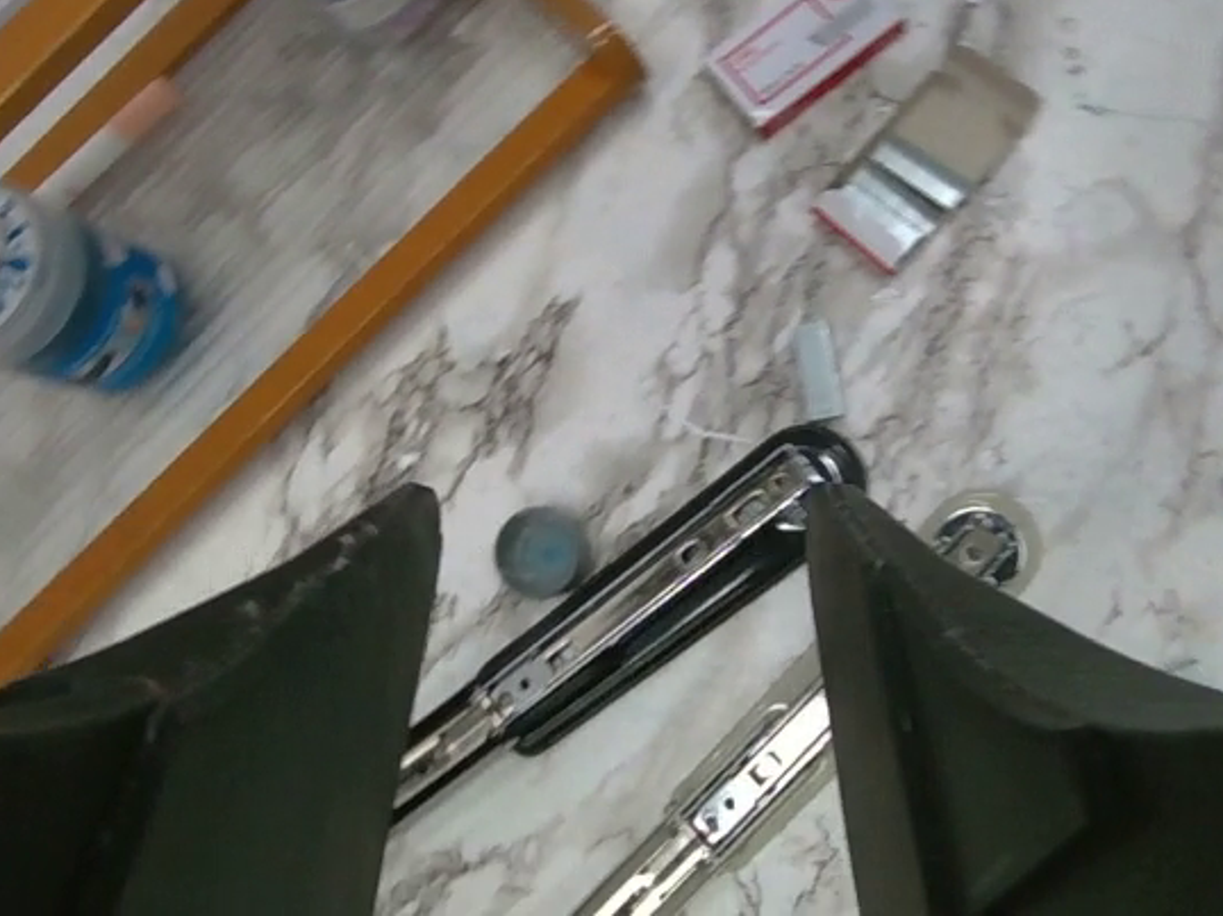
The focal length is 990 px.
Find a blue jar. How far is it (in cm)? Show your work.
Location: (32, 296)
Edge pixels: (18, 370), (67, 211)
Size in the image = √((67 − 18)² + (370 − 211)²) = 166 px
Real size ≈ 5.9 cm
Depth = focal length × real size / size in the image = 990 × 5.9 / 166 = 35.2 cm
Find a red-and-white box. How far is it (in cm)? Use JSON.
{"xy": [803, 46], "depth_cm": 37.2}
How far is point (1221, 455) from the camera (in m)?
0.317
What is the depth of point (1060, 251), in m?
0.343
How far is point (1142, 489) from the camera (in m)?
0.320
